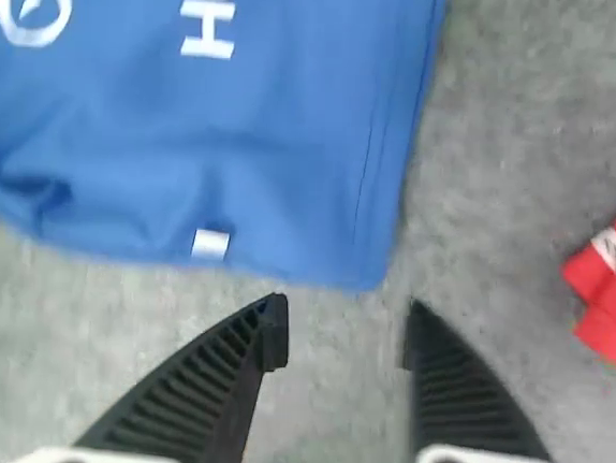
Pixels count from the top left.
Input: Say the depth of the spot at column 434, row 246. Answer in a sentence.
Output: The distance from the camera to the spot at column 434, row 246 is 219 millimeters.
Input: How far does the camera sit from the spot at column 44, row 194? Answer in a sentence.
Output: The spot at column 44, row 194 lies at roughly 207 millimeters from the camera.
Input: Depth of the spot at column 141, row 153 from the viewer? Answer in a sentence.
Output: Seen from the camera, the spot at column 141, row 153 lies at a depth of 209 millimeters.
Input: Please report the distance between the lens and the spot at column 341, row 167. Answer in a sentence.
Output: The distance from the camera to the spot at column 341, row 167 is 202 millimeters.
